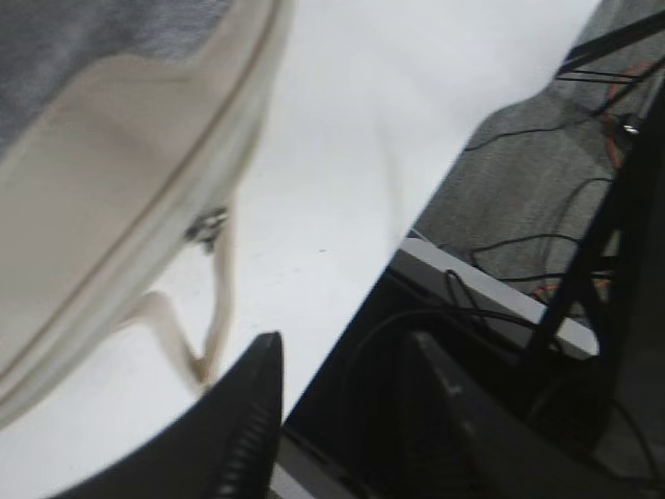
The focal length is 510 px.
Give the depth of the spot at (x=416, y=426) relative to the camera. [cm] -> 10.7 cm.
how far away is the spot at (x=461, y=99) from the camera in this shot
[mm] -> 303 mm.
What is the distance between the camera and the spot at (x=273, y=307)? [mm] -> 275 mm.
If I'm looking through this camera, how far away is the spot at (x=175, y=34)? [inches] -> 9.9 in.
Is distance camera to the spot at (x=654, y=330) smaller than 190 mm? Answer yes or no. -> No.
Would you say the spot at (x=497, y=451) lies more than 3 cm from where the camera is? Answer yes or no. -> Yes.
